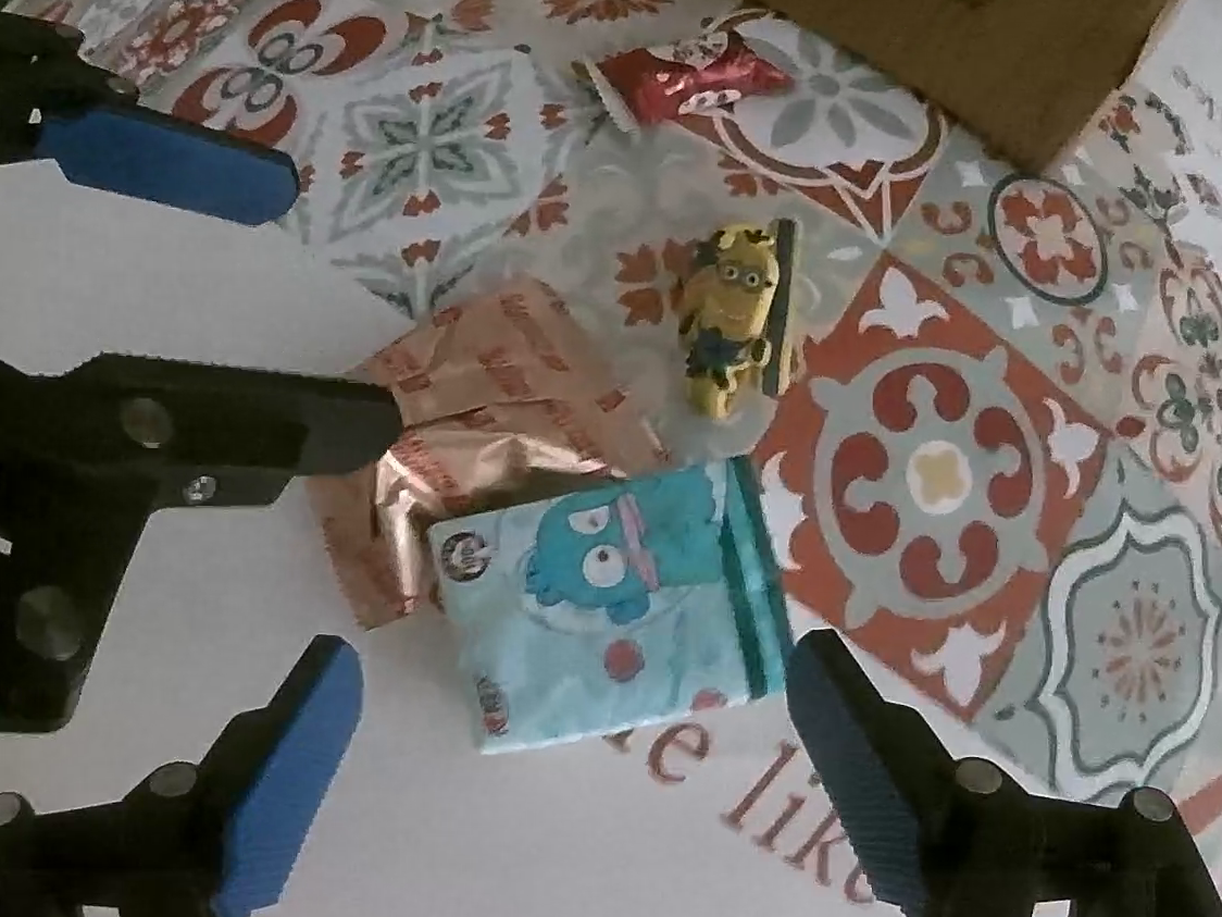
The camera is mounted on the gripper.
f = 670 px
Suppose the picture is drawn on a screen starting at its top row. Which shows up first, the red wrapper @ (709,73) or the blue tissue pack?
[1] the blue tissue pack
[2] the red wrapper
Answer: 2
If the picture were mirrored top-to-bottom, would the blue tissue pack then sit nearer the top edge than the red wrapper?
[1] yes
[2] no
Answer: 1
